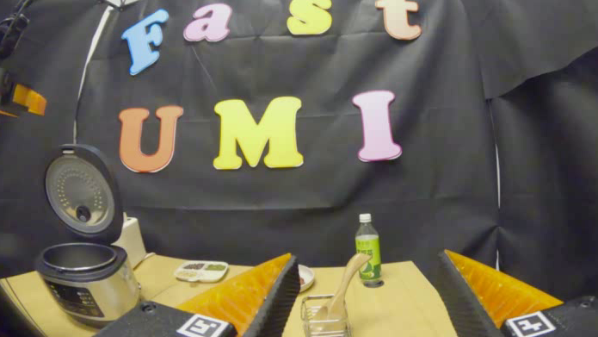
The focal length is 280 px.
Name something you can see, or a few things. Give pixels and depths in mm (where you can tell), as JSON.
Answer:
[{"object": "wire chopstick holder", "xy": [327, 334]}, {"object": "cooker", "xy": [86, 277]}, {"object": "wooden spoon", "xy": [346, 277], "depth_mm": 463}, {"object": "green bottle", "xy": [368, 249]}, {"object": "plate", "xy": [306, 277], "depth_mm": 738}, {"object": "small divided dish", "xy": [200, 271], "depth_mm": 794}]

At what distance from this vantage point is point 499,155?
33.85 inches

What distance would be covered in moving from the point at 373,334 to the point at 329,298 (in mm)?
124

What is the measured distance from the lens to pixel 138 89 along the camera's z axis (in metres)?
1.07

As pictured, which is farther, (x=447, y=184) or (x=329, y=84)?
(x=329, y=84)

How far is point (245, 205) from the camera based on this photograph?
3.510ft

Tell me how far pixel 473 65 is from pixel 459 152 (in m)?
0.45

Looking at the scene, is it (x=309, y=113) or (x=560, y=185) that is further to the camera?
(x=309, y=113)

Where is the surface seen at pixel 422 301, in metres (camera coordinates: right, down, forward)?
(0.264, 0.361, 0.531)

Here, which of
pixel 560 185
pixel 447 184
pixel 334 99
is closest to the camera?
pixel 560 185

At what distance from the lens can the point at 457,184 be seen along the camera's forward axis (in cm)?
93.5

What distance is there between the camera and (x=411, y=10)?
3.342 ft

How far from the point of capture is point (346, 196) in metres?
1.03

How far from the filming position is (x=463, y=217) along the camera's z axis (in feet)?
3.01

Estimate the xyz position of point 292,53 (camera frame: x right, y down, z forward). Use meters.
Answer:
(-0.049, -0.543, 1.082)

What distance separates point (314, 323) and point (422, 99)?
978mm

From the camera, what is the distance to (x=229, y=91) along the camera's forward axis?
109.2 cm

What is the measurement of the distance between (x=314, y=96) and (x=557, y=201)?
39.41 inches
